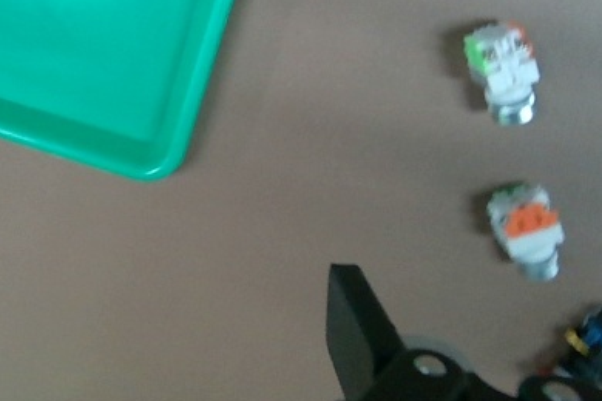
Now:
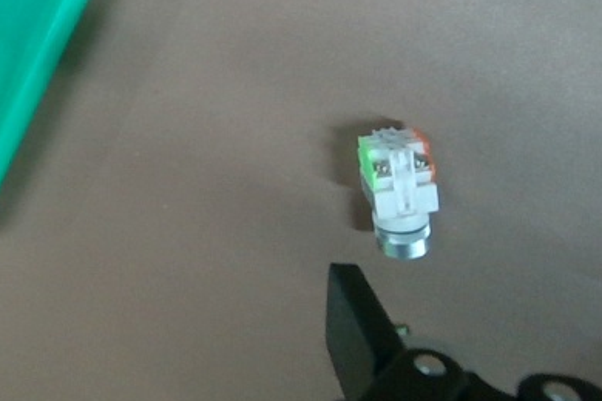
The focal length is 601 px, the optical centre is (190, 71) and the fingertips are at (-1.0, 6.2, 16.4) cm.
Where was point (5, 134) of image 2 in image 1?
[195, 85]
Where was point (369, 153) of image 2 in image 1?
[477, 46]
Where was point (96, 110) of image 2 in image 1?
[253, 55]
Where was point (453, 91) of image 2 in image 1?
out of view
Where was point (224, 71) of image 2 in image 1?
[349, 6]
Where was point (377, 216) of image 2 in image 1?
[490, 93]
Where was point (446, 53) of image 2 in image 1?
out of view
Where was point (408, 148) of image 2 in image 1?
[508, 36]
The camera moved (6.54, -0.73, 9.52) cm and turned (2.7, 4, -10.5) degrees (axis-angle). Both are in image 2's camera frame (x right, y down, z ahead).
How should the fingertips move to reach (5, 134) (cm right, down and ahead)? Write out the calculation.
Match in image 1: (195, 85)
Lens distortion: small
Without the rotation = (195, 85) rotated by (-2.7, -4, 10.5) degrees = (148, 110)
Parallax in x = 148 - 5 = 143 px
Pixels from centre = 148 - 190 = -42 px
Depth = (focal length · move right - pixels from centre · move ahead) / parallax = (601 · 6.54 - (-42) · 9.52) / 143 = (3930.54 - (-399.84)) / 143 = 4330.38 / 143 = 30.3 cm
Right of the camera = (x - centre x) · depth / focal length = (5 - 190) · 30.3 / 601 = -9.3 cm
Down from the camera = (y - centre y) · depth / focal length = (134 - 71) · 30.3 / 601 = 3.2 cm
Offset = (right, down, depth) - fingertips = (-9.3, 3.2, 30.3) - (-1.0, 6.2, 16.4) = (-8.3, -3.0, 13.9) cm
Would closing now pinch that exact spot? no
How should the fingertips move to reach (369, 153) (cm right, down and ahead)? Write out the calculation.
Match in image 1: (477, 46)
Lens distortion: small
Without the rotation = (477, 46) rotated by (-2.7, -4, 10.5) degrees = (425, 122)
Parallax in x = 425 - 369 = 56 px
Pixels from centre = 425 - 190 = 235 px
Depth = (focal length · move right - pixels from centre · move ahead) / parallax = (601 · 6.54 - 235 · 9.52) / 56 = (3930.54 - 2237.2) / 56 = 1693.34 / 56 = 30.2 cm
Right of the camera = (x - centre x) · depth / focal length = (369 - 190) · 30.2 / 601 = 9.0 cm
Down from the camera = (y - centre y) · depth / focal length = (153 - 71) · 30.2 / 601 = 4.1 cm
Offset = (right, down, depth) - fingertips = (9.0, 4.1, 30.2) - (-1.0, 6.2, 16.4) = (10.0, -2.1, 13.8) cm
Would closing now pinch that exact spot? no
